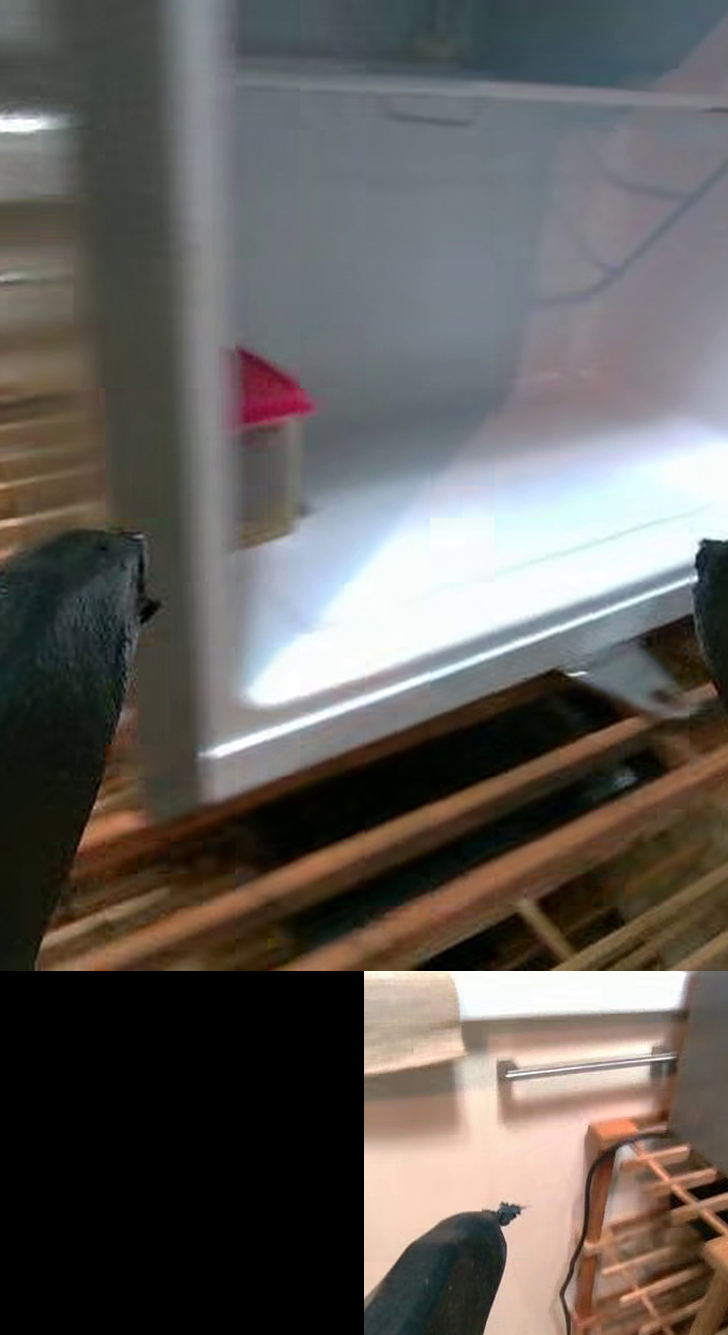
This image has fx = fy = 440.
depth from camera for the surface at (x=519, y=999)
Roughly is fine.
about 361 millimetres

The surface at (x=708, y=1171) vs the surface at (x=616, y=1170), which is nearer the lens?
the surface at (x=708, y=1171)

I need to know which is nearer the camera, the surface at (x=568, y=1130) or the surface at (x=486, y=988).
the surface at (x=486, y=988)

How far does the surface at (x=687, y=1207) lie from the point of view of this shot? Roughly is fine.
about 390 millimetres

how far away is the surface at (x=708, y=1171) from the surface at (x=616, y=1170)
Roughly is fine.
about 110 millimetres

